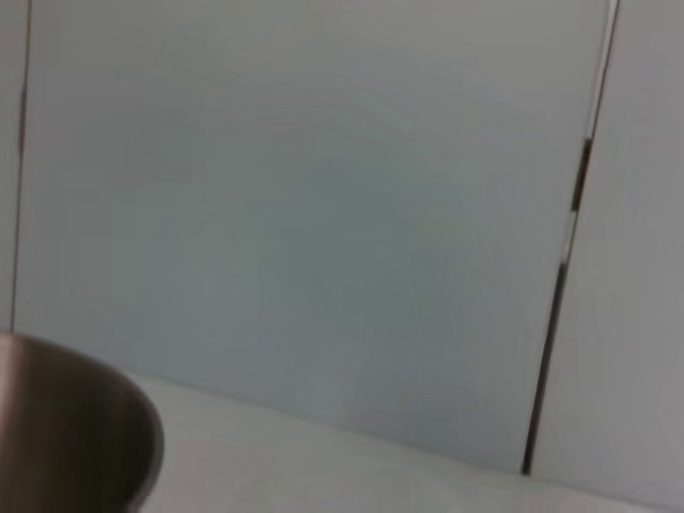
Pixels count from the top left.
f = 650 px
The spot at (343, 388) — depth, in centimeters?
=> 42.4 cm
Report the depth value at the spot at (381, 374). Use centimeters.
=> 41.5 cm
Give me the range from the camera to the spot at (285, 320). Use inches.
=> 17.0 in
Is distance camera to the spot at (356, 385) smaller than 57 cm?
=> yep
